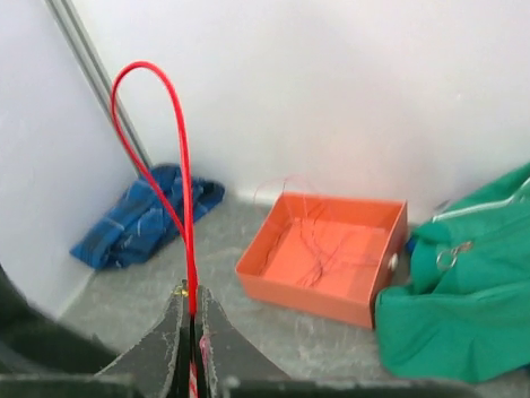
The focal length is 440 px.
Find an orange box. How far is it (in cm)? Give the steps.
Location: (319, 258)
Opposite edges: (259, 232), (392, 267)
Span in the image = sqrt((392 - 259)^2 + (267 - 232)^2) = 138 px
Real span: about 20.4 cm
Distance = focal length * real span / span in the image = 440 * 20.4 / 138 = 65.0 cm
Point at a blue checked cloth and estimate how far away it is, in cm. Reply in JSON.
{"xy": [138, 226], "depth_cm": 81.0}
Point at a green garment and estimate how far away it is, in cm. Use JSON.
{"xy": [477, 314], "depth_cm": 44.8}
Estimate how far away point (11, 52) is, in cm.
72.1
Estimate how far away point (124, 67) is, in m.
0.807
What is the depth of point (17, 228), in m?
0.783
